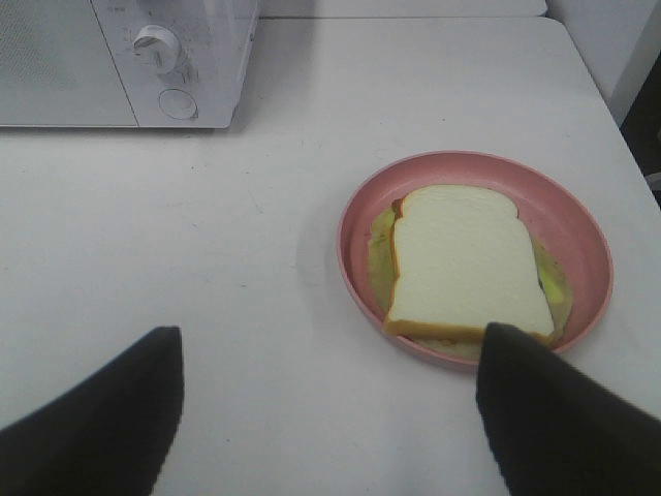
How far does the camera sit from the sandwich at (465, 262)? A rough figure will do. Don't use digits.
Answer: Three hundred sixty-six millimetres
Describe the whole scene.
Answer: A slice of white bread sits on top of something yellowish in a round pink dish on a white table. A grey appliance with a round knob stands at the back left. Two dark gripper fingers reach in from the bottom of the view.
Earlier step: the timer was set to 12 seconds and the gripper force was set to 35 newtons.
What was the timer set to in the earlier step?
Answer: 12 seconds
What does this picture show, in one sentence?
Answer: A gripper's view of a white table with bread on a pink plate and part of a grey appliance behind it.
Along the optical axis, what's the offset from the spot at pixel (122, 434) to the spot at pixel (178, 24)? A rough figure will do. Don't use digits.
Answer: Three hundred forty-eight millimetres
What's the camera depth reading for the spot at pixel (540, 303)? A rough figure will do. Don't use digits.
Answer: Three hundred forty-seven millimetres
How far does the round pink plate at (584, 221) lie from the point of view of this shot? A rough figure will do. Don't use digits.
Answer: Four hundred eighteen millimetres
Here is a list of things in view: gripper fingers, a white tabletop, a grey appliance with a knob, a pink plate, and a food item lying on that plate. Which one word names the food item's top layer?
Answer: Bread
